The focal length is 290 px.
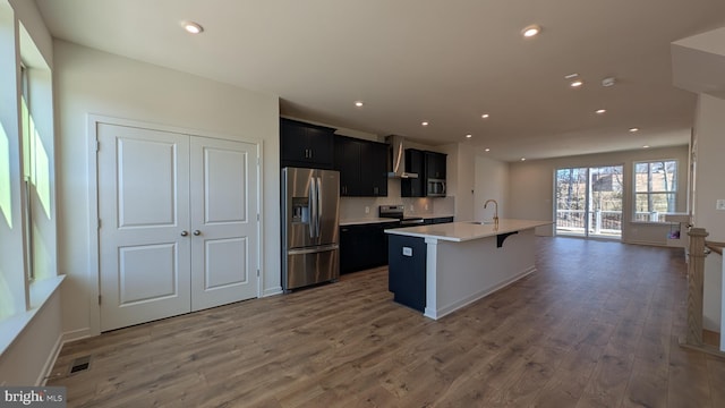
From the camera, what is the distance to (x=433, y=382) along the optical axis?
6.69ft

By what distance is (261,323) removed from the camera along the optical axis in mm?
2979

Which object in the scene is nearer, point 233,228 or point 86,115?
point 86,115

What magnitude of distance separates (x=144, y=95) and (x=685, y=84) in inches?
218

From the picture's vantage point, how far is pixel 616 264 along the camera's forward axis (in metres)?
5.50

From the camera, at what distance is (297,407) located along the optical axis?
1.79 meters

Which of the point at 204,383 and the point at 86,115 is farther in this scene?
the point at 86,115

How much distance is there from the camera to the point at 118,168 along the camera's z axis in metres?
2.78

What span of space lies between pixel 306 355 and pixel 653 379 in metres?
2.55

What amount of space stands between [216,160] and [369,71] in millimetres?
1985

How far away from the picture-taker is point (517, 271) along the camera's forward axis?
4543 mm

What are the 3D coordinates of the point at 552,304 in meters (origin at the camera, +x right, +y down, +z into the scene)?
(2.29, 1.21, 3.51)

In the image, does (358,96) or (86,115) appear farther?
(358,96)

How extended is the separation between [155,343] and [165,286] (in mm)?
669

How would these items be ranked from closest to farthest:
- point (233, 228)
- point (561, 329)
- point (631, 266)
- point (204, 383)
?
point (204, 383) → point (561, 329) → point (233, 228) → point (631, 266)

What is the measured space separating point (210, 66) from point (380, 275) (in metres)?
3.67

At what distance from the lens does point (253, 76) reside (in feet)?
10.4

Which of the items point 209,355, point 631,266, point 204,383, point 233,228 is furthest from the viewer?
point 631,266

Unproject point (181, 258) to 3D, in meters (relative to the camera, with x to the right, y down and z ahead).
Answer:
(-1.96, 0.60, 3.15)

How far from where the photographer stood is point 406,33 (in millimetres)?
2359

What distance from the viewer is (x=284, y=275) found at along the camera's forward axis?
390cm

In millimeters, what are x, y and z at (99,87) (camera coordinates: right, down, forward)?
(-2436, -1074, 2688)

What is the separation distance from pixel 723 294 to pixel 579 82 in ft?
7.59
